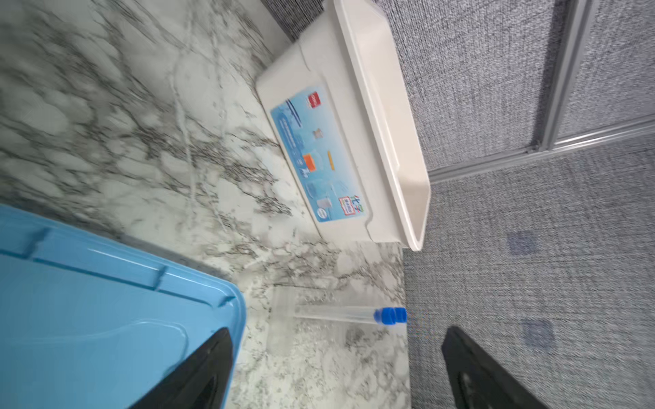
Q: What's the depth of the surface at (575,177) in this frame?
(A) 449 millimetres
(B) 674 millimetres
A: B
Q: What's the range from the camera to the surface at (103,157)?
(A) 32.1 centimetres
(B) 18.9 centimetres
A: B
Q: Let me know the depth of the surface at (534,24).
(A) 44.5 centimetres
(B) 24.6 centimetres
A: A
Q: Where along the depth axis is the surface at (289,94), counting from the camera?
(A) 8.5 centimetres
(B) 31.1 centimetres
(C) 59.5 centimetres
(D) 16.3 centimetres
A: B
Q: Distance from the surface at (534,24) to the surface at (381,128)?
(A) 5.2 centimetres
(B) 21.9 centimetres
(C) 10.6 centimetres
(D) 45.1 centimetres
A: D
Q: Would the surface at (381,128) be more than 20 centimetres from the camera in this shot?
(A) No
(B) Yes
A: B
